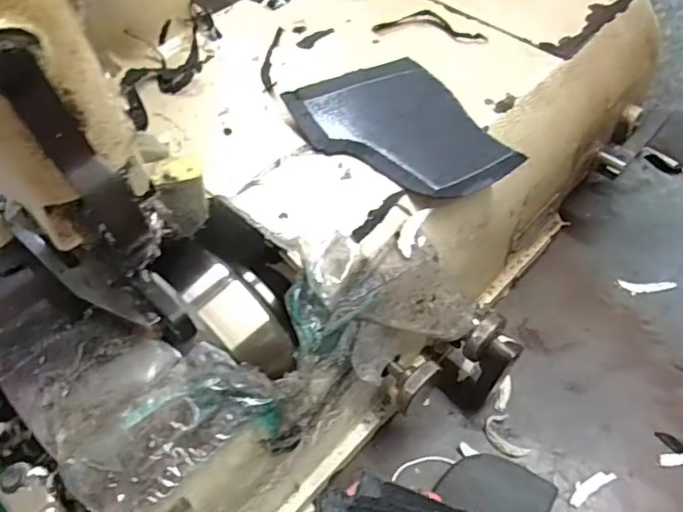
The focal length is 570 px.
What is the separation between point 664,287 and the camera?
0.407m

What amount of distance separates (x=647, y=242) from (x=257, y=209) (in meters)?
0.314

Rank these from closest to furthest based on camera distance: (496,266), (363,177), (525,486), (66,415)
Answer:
(66,415), (363,177), (525,486), (496,266)

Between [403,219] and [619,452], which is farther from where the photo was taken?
[619,452]

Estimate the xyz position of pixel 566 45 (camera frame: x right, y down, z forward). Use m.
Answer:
(0.146, -0.137, 0.360)

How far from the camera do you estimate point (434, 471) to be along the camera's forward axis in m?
0.348

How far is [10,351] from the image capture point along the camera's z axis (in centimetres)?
26.1

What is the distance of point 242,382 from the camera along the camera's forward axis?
0.252 metres

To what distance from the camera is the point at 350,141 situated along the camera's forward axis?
0.316 m

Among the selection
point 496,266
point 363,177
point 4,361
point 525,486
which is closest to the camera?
point 4,361

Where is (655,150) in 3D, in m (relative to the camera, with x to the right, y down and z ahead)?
(0.274, -0.092, 0.478)

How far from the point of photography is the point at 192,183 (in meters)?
0.267

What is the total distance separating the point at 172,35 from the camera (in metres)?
0.376

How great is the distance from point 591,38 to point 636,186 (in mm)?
154

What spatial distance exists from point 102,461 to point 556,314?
306 millimetres

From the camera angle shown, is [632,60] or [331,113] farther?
[632,60]

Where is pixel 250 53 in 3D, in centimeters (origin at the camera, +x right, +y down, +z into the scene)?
(-5.8, -13.0, 36.9)

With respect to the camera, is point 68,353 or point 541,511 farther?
point 541,511

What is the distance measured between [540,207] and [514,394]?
0.128 m

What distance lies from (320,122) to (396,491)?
200 mm

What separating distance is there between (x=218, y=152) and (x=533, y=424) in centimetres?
25.8

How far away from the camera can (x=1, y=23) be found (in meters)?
0.150

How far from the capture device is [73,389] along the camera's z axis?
0.793ft
